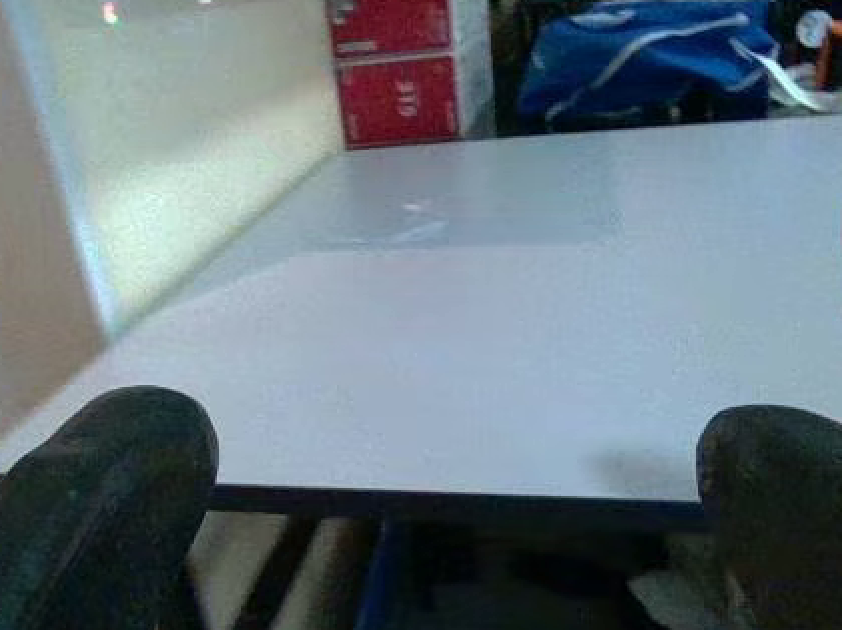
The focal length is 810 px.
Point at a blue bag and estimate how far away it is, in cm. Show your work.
Pixel: (635, 52)
Opposite edges: (526, 67), (772, 40)
Size in the image = sqrt((772 - 526)^2 + (67 - 40)^2) = 247 px
Physical size: about 29.2 cm
Distance from the camera = focal length * physical size / size in the image = 810 * 29.2 / 247 = 95.8 cm
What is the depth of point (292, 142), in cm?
87.5
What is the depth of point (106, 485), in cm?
7.3
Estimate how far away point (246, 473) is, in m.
0.356
